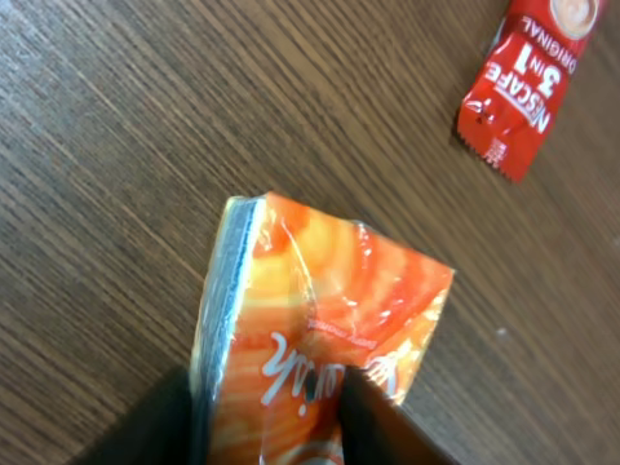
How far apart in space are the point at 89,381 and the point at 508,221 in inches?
5.04

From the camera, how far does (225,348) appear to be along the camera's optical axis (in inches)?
2.94

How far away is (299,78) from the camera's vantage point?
0.110 metres

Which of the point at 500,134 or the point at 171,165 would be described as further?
the point at 500,134

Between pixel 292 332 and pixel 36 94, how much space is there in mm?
75

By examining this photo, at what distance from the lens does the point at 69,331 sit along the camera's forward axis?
8.8 cm

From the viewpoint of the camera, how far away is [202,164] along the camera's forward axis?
0.328 feet

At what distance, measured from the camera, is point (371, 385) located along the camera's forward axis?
8.3 cm

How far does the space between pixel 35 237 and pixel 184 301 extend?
0.118 ft

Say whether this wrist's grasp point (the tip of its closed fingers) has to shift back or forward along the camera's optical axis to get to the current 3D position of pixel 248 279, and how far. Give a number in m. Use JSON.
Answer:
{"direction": "back", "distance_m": 0.019}

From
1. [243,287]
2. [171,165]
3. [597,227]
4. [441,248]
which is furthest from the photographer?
[597,227]

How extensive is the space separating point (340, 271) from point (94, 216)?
2.21 inches

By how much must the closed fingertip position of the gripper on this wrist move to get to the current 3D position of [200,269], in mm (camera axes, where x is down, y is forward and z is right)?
(-26, 6, -16)

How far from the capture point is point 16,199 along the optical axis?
8.4 centimetres

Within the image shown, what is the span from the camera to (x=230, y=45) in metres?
0.103

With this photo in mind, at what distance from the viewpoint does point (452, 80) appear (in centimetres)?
13.0

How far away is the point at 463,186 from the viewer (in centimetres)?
13.2

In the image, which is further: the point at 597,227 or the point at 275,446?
the point at 597,227

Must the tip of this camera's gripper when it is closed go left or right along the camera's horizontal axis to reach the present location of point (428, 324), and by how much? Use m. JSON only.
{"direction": "right", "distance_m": 0.036}

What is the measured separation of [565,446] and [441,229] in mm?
90

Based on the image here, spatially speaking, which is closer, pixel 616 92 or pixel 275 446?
pixel 275 446

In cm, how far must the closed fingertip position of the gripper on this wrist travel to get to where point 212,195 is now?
4.6

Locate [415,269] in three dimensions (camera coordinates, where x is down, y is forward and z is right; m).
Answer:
(0.008, 0.092, 0.022)

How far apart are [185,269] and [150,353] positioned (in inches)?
0.84

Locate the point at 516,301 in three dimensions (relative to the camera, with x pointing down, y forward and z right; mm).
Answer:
(22, 141, 65)

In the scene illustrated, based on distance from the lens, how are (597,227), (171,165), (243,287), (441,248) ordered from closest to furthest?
1. (243,287)
2. (171,165)
3. (441,248)
4. (597,227)

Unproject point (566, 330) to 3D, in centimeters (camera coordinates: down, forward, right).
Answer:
(3.3, 15.0, 8.6)
